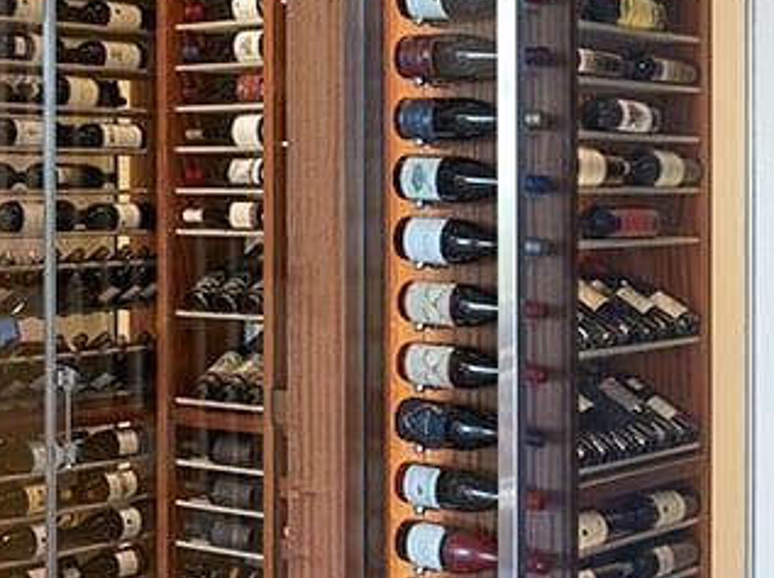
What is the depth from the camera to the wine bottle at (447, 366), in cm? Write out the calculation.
Opposite edges: (397, 366), (497, 366)
True span across the line of sight ≈ 18.7 cm
Apparent span = 497 − 397 = 100 px
Focal length ≈ 1900 px
Distance from the camera = focal length × true span ÷ apparent span = 1900 × 18.7 ÷ 100 = 355.3 cm
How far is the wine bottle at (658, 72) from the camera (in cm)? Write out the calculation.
Opposite edges: (627, 65), (698, 76)
True span across the line of sight ≈ 14.9 cm
Apparent span = √((698 − 627)² + (76 − 65)²) = 72 px
Distance from the camera = focal length × true span ÷ apparent span = 1900 × 14.9 ÷ 72 = 393.2 cm
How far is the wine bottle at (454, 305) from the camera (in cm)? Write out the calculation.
Opposite edges: (399, 305), (497, 305)
True span across the line of sight ≈ 18.4 cm
Apparent span = 497 − 399 = 98 px
Distance from the camera = focal length × true span ÷ apparent span = 1900 × 18.4 ÷ 98 = 356.7 cm
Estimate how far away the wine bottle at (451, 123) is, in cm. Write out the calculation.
Opposite edges: (394, 122), (495, 119)
True span across the line of sight ≈ 18.9 cm
Apparent span = √((495 − 394)² + (122 − 119)²) = 101 px
Distance from the camera = focal length × true span ÷ apparent span = 1900 × 18.9 ÷ 101 = 355.5 cm
